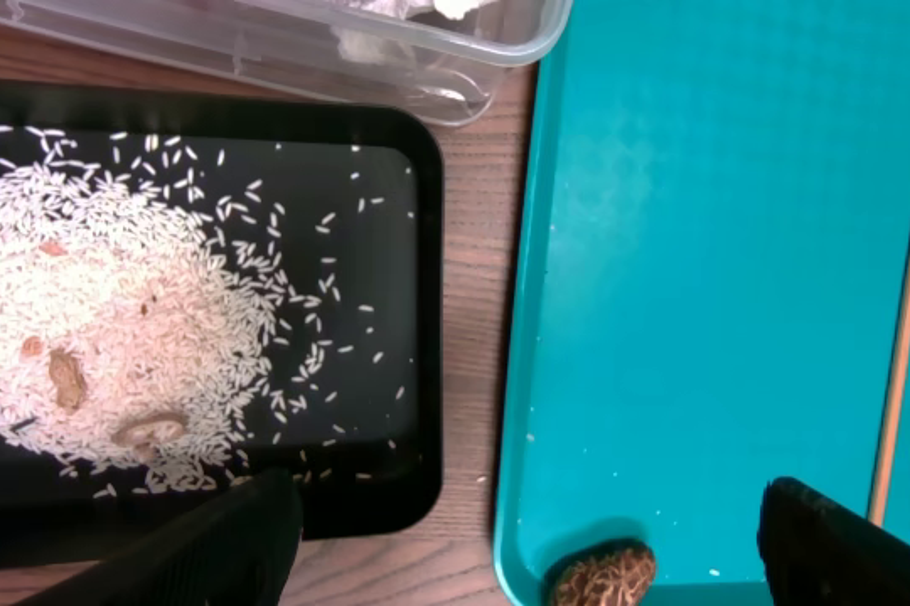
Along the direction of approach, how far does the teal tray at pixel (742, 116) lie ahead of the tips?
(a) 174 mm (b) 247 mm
(b)
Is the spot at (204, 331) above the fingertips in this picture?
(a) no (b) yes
(b)
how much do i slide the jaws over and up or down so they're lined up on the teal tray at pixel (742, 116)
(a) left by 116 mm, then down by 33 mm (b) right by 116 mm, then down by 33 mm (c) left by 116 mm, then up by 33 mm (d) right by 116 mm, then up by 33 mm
(d)
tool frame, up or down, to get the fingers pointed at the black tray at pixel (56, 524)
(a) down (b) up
(a)
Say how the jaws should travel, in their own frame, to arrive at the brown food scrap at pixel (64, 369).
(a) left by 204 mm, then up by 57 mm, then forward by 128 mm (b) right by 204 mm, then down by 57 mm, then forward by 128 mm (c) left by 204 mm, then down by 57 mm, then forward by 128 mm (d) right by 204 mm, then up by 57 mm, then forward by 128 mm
(c)
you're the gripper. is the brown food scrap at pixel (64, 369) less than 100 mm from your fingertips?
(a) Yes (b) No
(b)
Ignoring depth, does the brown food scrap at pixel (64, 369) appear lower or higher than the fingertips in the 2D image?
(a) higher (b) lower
(a)
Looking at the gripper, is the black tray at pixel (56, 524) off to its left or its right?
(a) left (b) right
(a)
